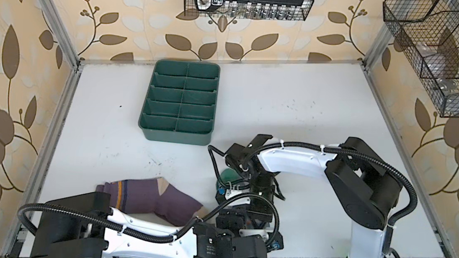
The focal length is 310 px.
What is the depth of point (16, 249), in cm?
81.4
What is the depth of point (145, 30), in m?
1.143
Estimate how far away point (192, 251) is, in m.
0.522
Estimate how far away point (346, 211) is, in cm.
51.8
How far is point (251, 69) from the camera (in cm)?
121.4
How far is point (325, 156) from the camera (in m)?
0.538
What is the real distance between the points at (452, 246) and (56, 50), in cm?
138.8
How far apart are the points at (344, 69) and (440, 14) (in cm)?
38.7
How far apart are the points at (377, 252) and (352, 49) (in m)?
0.833
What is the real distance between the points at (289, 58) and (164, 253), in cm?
94.8
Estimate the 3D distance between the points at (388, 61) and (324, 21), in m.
0.286
